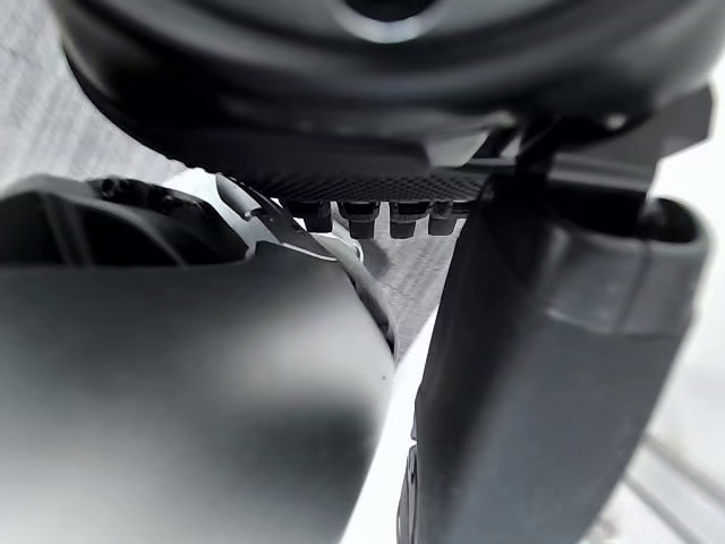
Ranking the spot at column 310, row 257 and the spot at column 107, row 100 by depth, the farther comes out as the spot at column 310, row 257.
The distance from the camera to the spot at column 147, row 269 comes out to 0.069 meters.
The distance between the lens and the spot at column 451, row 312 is 0.065 meters.
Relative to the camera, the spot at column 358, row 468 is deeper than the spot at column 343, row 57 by 0.034 meters.
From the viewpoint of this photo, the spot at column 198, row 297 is 0.069 meters away.
